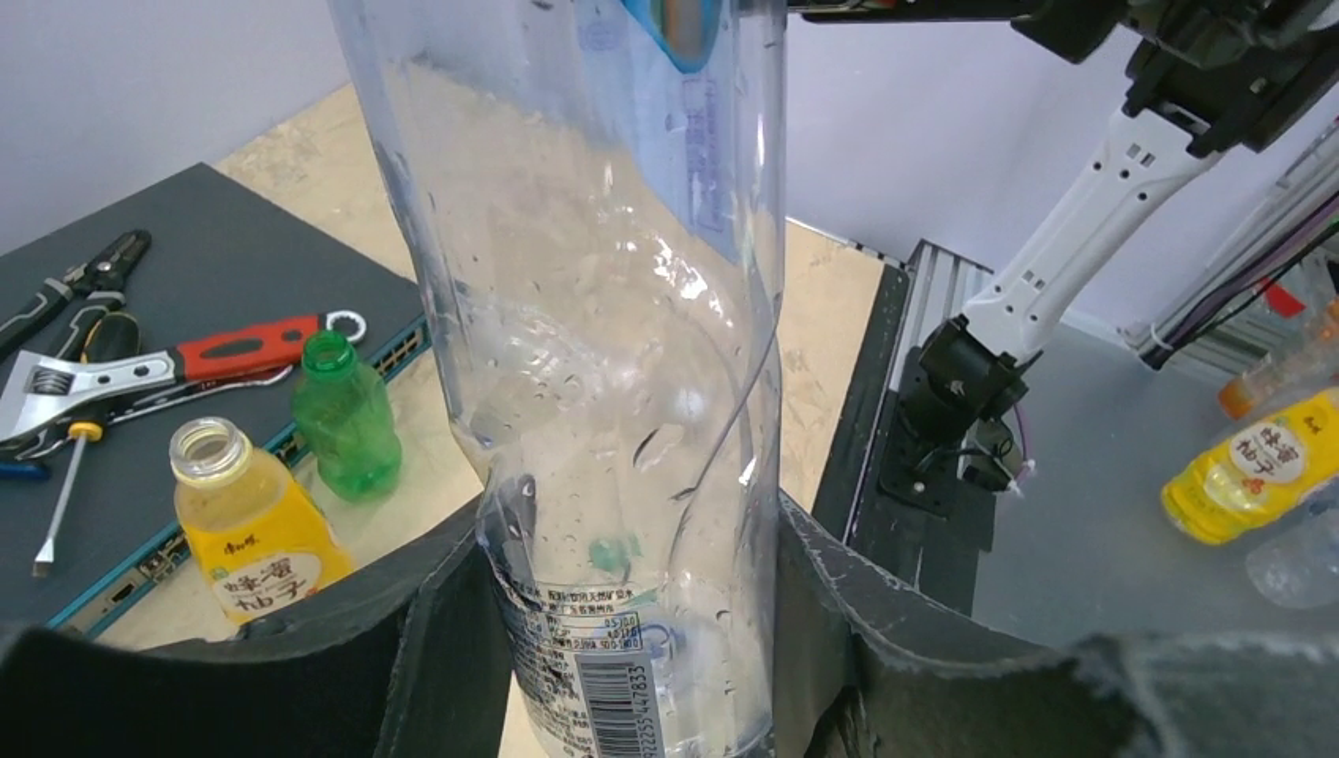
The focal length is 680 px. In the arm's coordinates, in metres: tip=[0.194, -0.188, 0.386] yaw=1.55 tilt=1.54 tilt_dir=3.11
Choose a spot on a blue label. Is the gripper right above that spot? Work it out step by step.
Blue label: at (703, 150)
Spot straight below the gripper: (644, 494)
Gap right in the image ≈ -0.003 m
Gap up in the image ≈ 0.001 m
Image right, in the arm's axes = (cos(yaw), sin(yaw)) = (cos(1.55), sin(1.55)) = (0.021, 1.000)
Image up, in the arm's axes = (-sin(yaw), cos(yaw)) = (-1.000, 0.021)
Move = gap right · image right + gap up · image up = -0.003 · (0.021, 1.000) + 0.001 · (-1.000, 0.021) = (-0.001, -0.003) m
Goal = tip + move = (0.194, -0.188) + (-0.001, -0.003) = (0.193, -0.191) m
Distance to move = √((-0.001)² + (-0.003)²) = 0.003 m
Lined up (within 0.02 m)? 0.003 < 0.02, so yes
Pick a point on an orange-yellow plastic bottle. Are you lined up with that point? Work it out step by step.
Orange-yellow plastic bottle: at (255, 529)
Spot straight below the gripper: (644, 494)
Gap right in the image ≈ -0.169 m
Gap up in the image ≈ 0.085 m, ignoring height (the point only appears below the landing spot because of the viewpoint)
Image right, in the arm's axes = (cos(yaw), sin(yaw)) = (cos(1.55), sin(1.55)) = (0.021, 1.000)
Image up, in the arm's axes = (-sin(yaw), cos(yaw)) = (-1.000, 0.021)
Move = gap right · image right + gap up · image up = -0.169 · (0.021, 1.000) + 0.085 · (-1.000, 0.021) = (-0.089, -0.167) m
Goal = tip + move = (0.194, -0.188) + (-0.089, -0.167) = (0.105, -0.355) m
Distance to move = √((-0.089)² + (-0.167)²) = 0.189 m
Lined up (within 0.02 m)? 0.189 ≥ 0.02, so no
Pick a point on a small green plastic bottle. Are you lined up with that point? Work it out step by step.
Small green plastic bottle: at (345, 417)
Spot straight below the gripper: (644, 494)
Gap right in the image ≈ -0.168 m
Gap up in the image ≈ 0.193 m
Image right, in the arm's axes = (cos(yaw), sin(yaw)) = (cos(1.55), sin(1.55)) = (0.021, 1.000)
Image up, in the arm's axes = (-sin(yaw), cos(yaw)) = (-1.000, 0.021)
Move = gap right · image right + gap up · image up = -0.168 · (0.021, 1.000) + 0.193 · (-1.000, 0.021) = (-0.197, -0.164) m
Goal = tip + move = (0.194, -0.188) + (-0.197, -0.164) = (-0.003, -0.352) m
Distance to move = √((-0.197)² + (-0.164)²) = 0.256 m
Lined up (within 0.02 m)? 0.256 ≥ 0.02, so no
